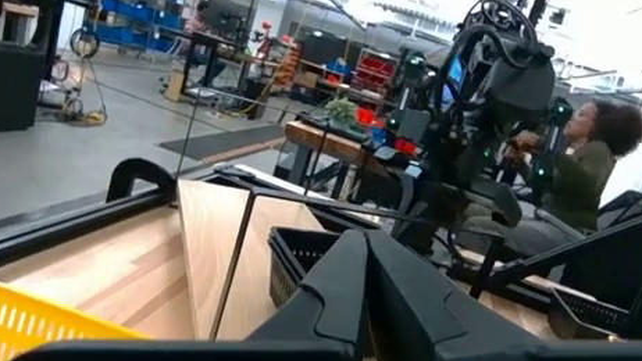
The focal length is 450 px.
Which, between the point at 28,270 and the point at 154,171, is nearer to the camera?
the point at 28,270

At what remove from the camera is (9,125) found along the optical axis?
305.8 centimetres

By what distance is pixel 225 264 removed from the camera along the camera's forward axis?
17.82 inches

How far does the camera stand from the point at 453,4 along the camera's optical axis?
4491 mm

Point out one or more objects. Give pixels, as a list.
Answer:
- person [587,158]

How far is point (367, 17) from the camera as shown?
4670 millimetres

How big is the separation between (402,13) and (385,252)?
4.901m

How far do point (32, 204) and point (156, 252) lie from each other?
2.160 m

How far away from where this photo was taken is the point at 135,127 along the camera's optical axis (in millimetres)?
4041

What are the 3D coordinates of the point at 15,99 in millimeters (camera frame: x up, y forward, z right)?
(546, 3029, -2046)

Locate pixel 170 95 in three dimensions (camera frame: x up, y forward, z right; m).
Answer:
(0.976, 5.153, -1.718)

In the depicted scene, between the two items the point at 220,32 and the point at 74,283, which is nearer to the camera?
the point at 74,283

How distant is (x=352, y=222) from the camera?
79.9 centimetres

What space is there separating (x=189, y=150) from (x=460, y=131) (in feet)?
11.574

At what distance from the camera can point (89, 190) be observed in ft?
8.596

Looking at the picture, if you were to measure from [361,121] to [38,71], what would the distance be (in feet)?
7.994

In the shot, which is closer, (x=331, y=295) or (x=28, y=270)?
(x=331, y=295)

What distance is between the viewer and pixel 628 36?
4.033 metres
